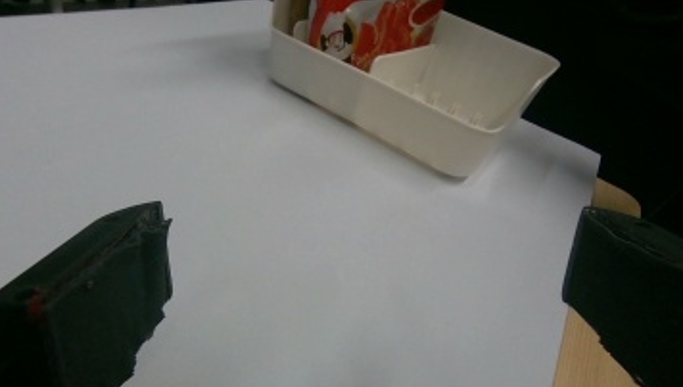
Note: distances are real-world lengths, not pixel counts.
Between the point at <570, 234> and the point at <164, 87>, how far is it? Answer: 34.7cm.
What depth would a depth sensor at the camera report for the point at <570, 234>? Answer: 33.0cm.
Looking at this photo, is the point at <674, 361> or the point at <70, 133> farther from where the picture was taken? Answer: The point at <70, 133>.
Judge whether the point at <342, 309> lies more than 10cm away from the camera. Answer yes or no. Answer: Yes.
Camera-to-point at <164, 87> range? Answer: 33.9cm.
